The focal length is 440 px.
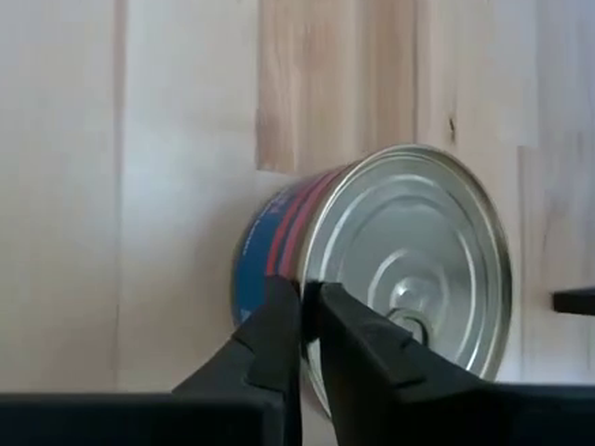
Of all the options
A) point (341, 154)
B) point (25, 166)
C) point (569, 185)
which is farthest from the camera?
point (569, 185)

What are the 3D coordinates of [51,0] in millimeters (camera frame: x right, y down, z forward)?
(-65, -58, 110)

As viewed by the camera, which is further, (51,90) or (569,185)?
(569,185)

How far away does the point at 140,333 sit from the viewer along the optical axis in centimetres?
12.0

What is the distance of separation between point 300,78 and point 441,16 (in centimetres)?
8.5

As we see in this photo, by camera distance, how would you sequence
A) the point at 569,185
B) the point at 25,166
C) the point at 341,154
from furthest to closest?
the point at 569,185 > the point at 341,154 > the point at 25,166

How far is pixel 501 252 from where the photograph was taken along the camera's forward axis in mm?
143

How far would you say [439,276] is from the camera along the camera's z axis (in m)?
0.133

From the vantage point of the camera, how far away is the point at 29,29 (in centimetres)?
10.7

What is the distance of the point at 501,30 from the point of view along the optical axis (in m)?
0.220

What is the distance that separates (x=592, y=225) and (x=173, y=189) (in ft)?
0.803

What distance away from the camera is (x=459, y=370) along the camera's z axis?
66 mm

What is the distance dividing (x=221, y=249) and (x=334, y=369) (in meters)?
0.059

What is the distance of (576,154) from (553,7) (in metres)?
0.080

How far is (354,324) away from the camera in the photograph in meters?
0.082

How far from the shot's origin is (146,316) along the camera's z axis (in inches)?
4.77

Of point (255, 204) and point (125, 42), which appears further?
point (255, 204)

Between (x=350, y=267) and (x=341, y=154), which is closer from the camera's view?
(x=350, y=267)

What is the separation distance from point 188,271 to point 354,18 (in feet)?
0.372

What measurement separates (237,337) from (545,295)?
20.9 centimetres

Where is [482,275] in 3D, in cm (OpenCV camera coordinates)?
(5.7, 1.6, 14.0)

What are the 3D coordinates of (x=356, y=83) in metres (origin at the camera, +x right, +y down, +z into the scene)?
(0.022, -0.052, 0.168)

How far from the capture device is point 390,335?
77mm
